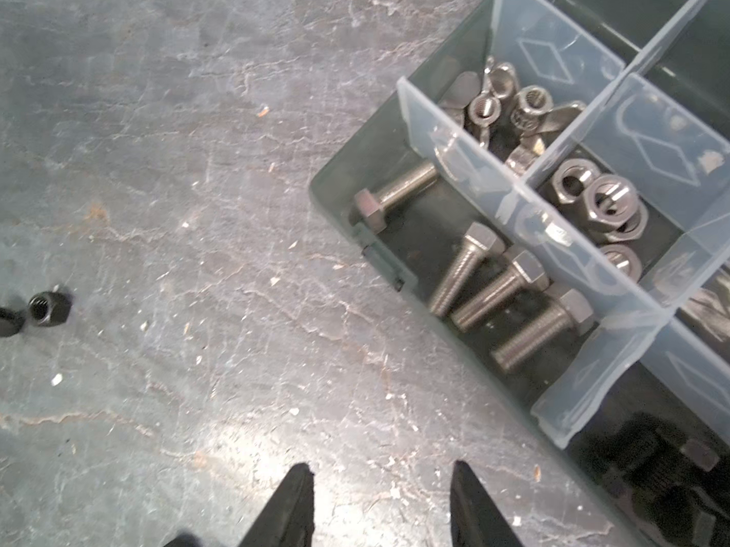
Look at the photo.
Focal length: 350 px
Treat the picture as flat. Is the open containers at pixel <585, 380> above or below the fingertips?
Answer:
above
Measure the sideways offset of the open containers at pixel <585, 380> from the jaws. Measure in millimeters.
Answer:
right by 88 mm
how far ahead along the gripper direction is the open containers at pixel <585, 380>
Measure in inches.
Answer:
about 2.1 in
